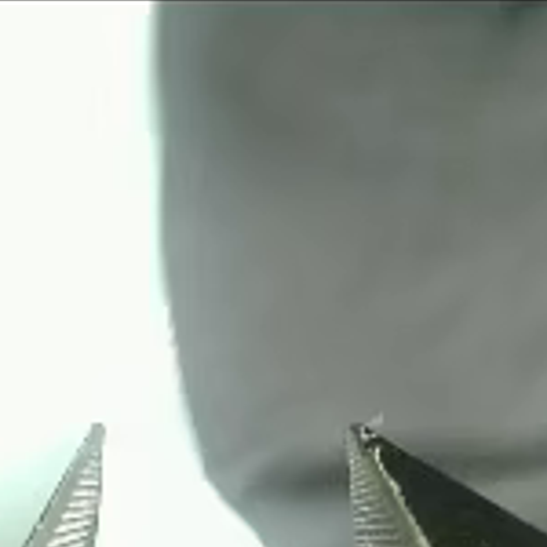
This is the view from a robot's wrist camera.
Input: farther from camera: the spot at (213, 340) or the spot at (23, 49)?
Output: the spot at (213, 340)
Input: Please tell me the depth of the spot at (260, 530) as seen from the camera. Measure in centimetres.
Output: approximately 29.6 cm
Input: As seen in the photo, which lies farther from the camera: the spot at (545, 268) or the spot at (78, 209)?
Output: the spot at (545, 268)
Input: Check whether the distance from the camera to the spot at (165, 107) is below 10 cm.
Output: no
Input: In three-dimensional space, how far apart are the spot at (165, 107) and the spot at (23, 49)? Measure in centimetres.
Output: approximately 3.3 cm
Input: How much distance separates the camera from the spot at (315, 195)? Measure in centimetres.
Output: approximately 22.5 cm
